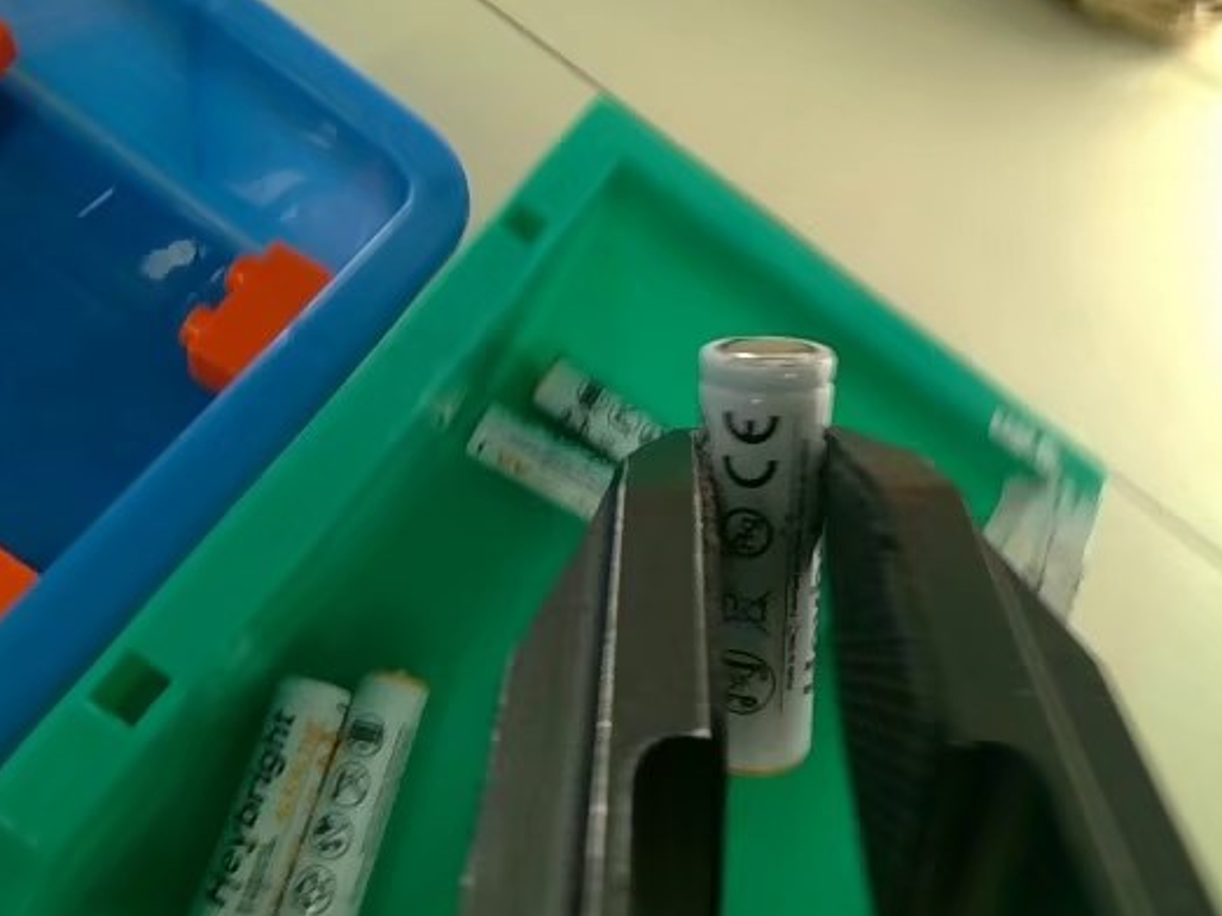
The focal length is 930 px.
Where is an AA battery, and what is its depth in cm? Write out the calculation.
Position in the image: (337, 858)
Opposite edges: (321, 802), (385, 825)
Size in the image = √((385 − 321)² + (825 − 802)²) = 68 px
Actual size ≈ 1.2 cm
Depth = focal length × actual size / size in the image = 930 × 1.2 / 68 = 16.4 cm
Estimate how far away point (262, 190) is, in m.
0.19
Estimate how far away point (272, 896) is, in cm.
15.5
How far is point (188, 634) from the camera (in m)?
0.12
